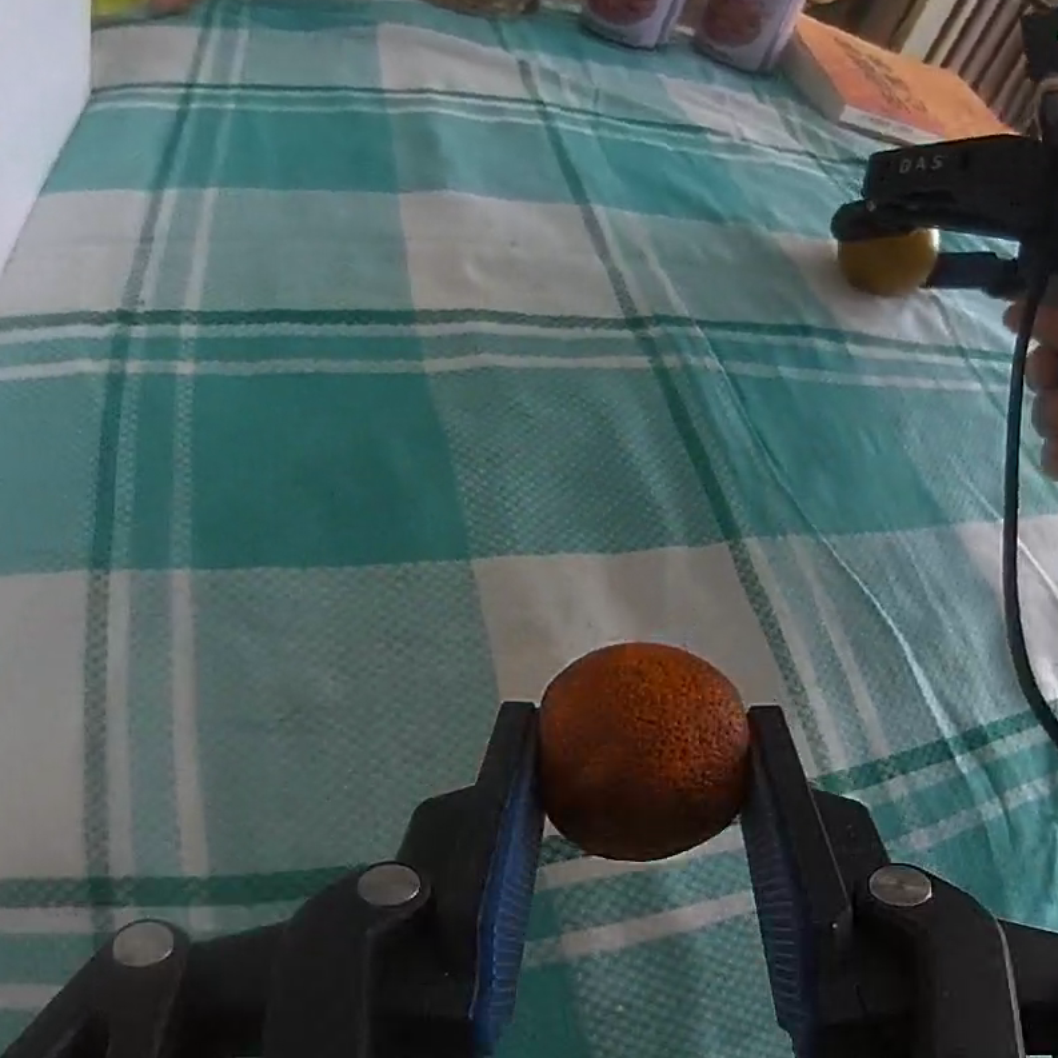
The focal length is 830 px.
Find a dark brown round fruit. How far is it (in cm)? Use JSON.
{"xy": [642, 726], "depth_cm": 10.9}
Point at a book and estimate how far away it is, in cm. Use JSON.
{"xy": [879, 94], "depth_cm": 52.6}
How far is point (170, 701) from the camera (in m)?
0.164
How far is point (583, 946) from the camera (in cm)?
16.3
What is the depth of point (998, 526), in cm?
30.1
